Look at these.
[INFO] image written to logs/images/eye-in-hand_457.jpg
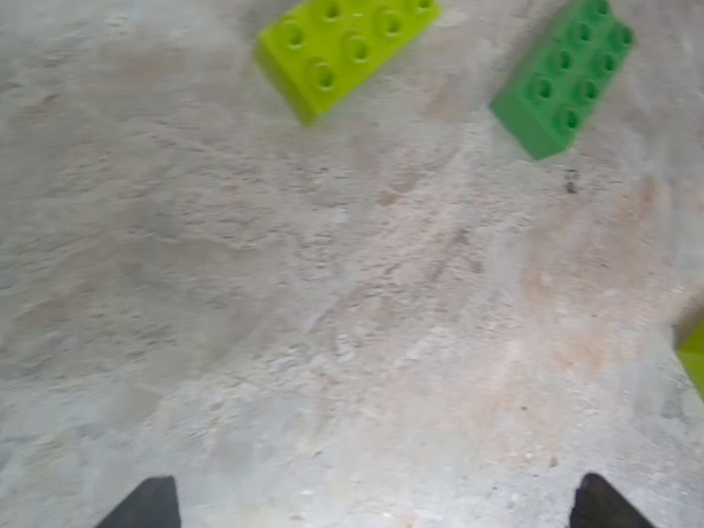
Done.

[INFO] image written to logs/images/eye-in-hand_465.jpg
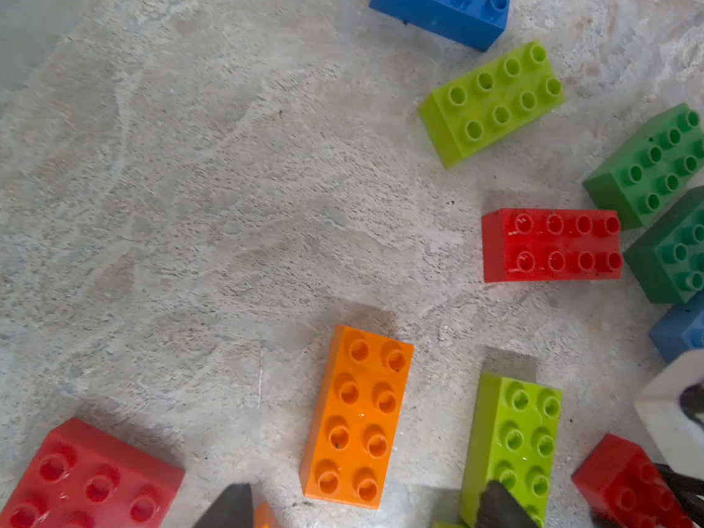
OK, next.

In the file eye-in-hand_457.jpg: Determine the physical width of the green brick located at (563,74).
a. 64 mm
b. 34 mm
b
